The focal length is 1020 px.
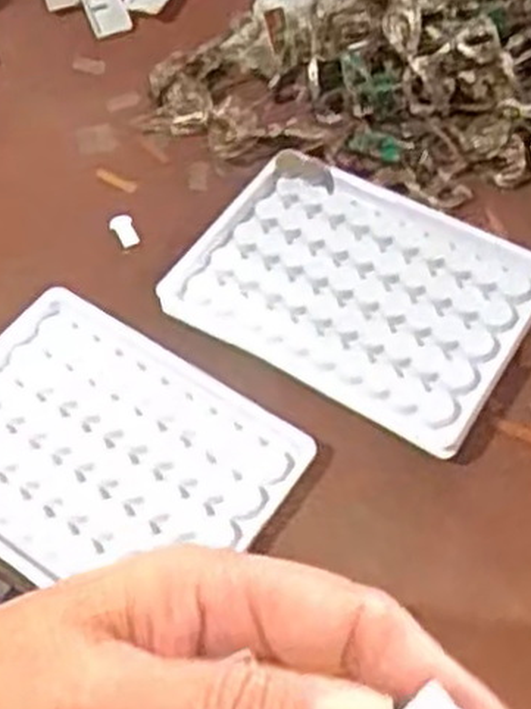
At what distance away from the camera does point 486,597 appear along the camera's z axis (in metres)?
0.344

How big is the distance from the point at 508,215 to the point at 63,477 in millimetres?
214

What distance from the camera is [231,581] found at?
245 mm

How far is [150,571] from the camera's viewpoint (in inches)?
9.74

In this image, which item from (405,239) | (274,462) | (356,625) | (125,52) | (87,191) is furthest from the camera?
(125,52)

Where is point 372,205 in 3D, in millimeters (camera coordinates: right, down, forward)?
(45, -63, 426)

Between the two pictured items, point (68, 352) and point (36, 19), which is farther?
point (36, 19)

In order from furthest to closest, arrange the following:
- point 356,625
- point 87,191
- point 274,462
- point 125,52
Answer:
point 125,52, point 87,191, point 274,462, point 356,625

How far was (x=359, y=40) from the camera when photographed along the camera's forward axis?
461 mm

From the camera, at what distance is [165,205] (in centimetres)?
44.9

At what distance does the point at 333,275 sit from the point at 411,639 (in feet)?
0.634

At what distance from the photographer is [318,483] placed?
36.6 cm

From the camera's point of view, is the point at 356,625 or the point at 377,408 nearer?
the point at 356,625

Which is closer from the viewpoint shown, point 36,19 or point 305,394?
point 305,394

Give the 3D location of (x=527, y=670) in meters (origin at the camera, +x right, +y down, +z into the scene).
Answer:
(0.083, 0.100, 0.333)

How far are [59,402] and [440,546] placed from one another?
14.9cm

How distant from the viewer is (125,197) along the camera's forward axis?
1.499 ft

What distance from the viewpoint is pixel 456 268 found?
1.322ft

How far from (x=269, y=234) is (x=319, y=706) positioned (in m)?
0.234

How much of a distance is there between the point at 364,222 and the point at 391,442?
0.328 feet

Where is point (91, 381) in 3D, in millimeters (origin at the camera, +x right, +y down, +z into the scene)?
(-66, 10, 392)

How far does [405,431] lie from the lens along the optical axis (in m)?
0.367

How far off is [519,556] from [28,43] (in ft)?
1.177
